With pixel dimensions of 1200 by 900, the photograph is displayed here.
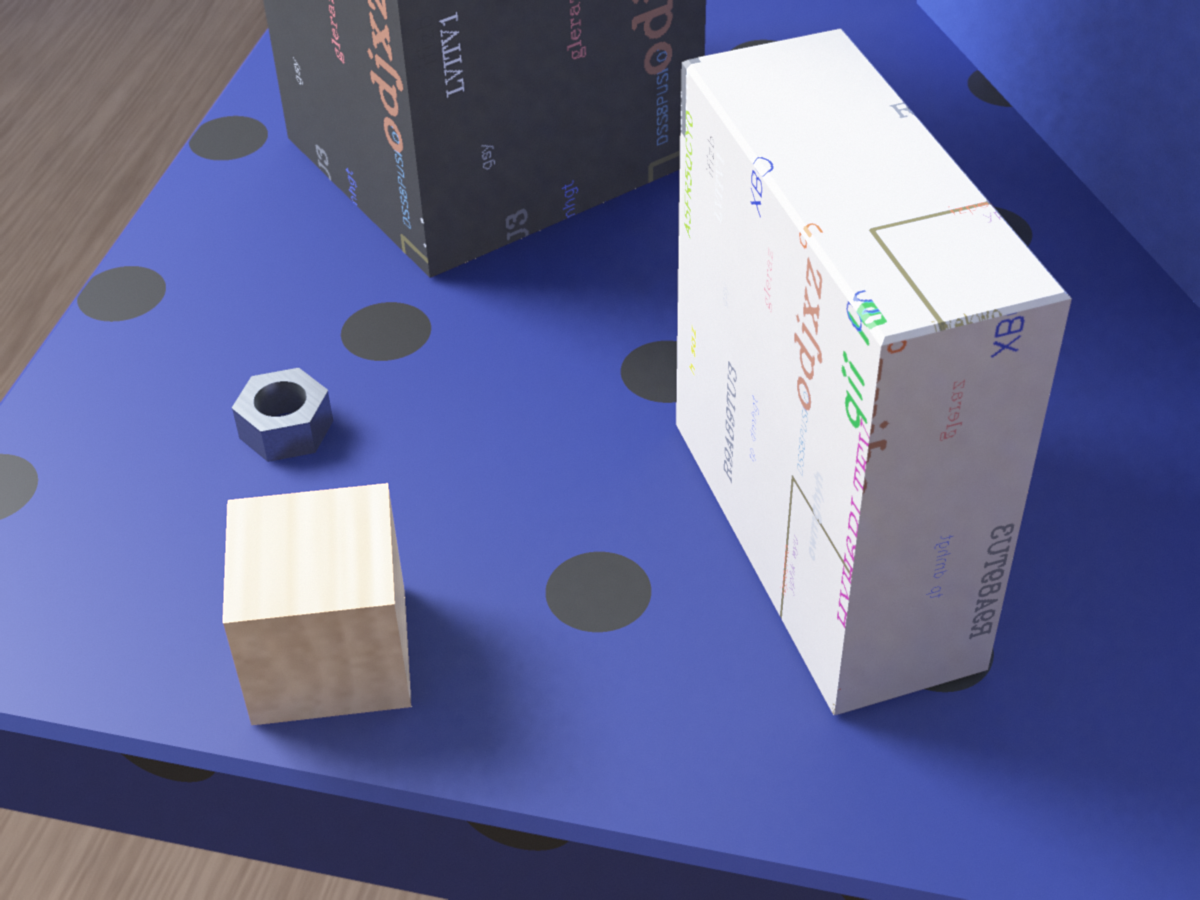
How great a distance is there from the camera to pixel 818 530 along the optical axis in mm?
263

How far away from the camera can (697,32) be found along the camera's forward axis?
1.204ft

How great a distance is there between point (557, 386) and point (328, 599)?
0.089 m

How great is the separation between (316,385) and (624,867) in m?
0.115

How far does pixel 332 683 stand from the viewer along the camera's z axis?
0.276 meters

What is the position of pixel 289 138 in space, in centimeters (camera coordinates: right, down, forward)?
(-7.4, -7.4, 40.1)

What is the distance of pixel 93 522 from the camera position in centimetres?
31.4

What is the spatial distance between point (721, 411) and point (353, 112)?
116 mm

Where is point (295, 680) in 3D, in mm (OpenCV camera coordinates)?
(-49, 37, 274)

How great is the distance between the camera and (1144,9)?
13.58 inches

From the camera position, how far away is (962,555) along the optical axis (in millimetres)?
260

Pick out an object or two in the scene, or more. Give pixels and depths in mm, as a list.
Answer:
- nut [276, 401]: 332 mm
- box [856, 362]: 231 mm

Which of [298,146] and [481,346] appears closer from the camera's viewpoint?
[481,346]

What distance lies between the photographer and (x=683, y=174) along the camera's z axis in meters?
0.286

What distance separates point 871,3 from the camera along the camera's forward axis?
1.450 feet

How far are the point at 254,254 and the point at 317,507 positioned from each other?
110 mm

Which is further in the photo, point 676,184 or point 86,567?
point 676,184

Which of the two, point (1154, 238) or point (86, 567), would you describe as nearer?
point (86, 567)
